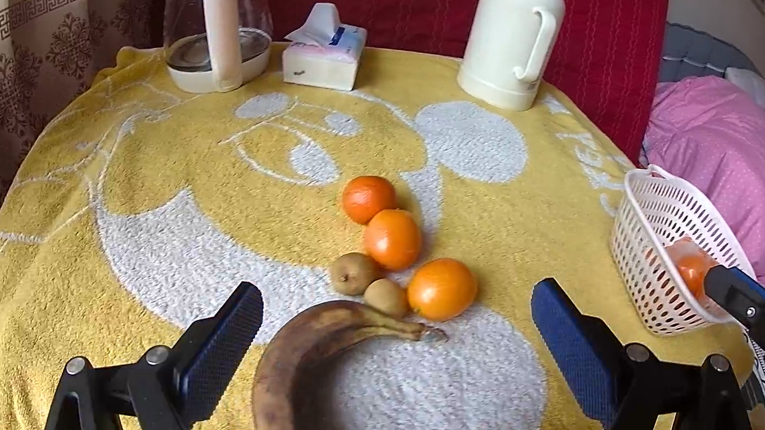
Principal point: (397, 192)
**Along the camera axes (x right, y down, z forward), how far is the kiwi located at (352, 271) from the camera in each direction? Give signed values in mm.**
(-26, 50, 195)

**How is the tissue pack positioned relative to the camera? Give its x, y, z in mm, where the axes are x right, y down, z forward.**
(-89, -156, 377)

